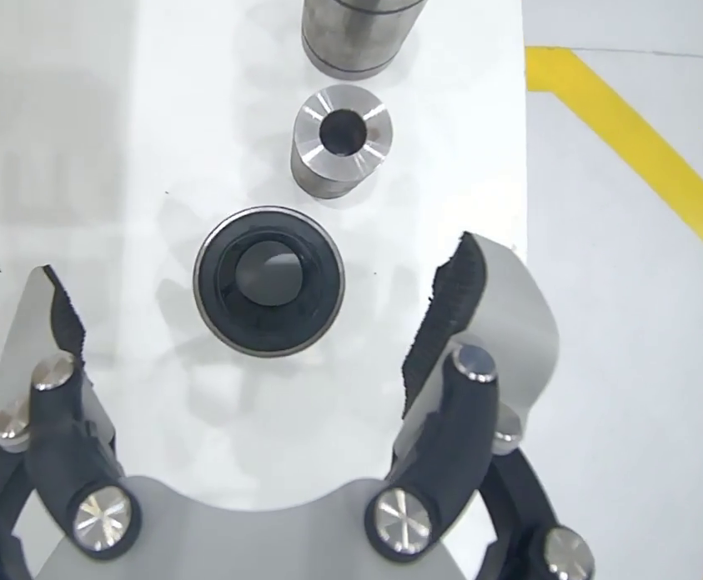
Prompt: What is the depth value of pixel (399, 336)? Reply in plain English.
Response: Seen from the camera, pixel (399, 336) lies at a depth of 206 millimetres.

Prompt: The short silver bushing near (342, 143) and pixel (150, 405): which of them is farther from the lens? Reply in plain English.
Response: Between the short silver bushing near (342, 143) and pixel (150, 405), the object deeper in the scene is pixel (150, 405).

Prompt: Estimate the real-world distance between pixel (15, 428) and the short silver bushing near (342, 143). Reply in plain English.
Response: In the real scene, pixel (15, 428) and the short silver bushing near (342, 143) are separated by 136 millimetres, point to point.

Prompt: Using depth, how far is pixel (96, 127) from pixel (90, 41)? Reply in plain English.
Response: The distance separating pixel (96, 127) and pixel (90, 41) is roughly 47 millimetres.

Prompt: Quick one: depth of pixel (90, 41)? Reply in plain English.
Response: The camera depth at pixel (90, 41) is 170 millimetres.

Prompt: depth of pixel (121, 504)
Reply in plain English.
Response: Pixel (121, 504) has a depth from the camera of 56 millimetres.

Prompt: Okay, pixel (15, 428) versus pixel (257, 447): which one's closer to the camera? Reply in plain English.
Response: Measured from the camera, the closer of pixel (15, 428) and pixel (257, 447) is pixel (15, 428).

